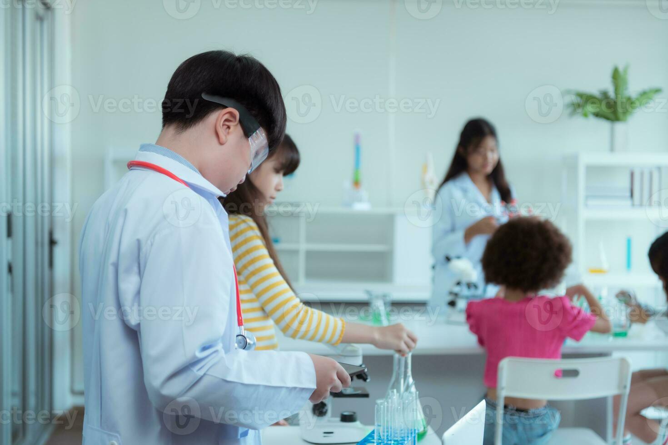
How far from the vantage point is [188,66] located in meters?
0.89

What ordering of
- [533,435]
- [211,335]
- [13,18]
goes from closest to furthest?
[211,335] → [533,435] → [13,18]

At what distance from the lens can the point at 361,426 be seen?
4.83 ft

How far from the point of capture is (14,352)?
275 centimetres

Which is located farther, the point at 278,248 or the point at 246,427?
the point at 278,248

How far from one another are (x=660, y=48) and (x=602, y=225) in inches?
54.3

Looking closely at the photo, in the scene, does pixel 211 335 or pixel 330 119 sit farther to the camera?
pixel 330 119

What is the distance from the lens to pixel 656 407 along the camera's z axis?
225 centimetres

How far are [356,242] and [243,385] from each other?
3.54 m

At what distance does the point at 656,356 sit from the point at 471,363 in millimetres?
2720

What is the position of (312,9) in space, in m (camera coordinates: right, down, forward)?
(-0.15, -1.48, 4.14)

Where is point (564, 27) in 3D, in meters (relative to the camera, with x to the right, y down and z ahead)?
(1.67, -1.42, 4.33)

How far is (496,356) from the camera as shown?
6.64 feet

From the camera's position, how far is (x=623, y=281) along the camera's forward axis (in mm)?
4090

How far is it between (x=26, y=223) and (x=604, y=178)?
148 inches

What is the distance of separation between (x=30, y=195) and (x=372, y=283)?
84.4 inches

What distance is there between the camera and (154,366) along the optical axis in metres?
0.71

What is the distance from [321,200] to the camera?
419 cm

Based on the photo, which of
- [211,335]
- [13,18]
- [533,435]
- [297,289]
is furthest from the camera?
[297,289]

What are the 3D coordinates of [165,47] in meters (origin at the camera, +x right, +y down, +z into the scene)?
(-1.14, -1.18, 4.04)

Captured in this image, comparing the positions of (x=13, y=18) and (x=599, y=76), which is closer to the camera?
(x=13, y=18)

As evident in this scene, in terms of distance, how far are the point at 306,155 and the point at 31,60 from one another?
5.90 feet

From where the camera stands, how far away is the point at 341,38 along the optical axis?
4180 millimetres
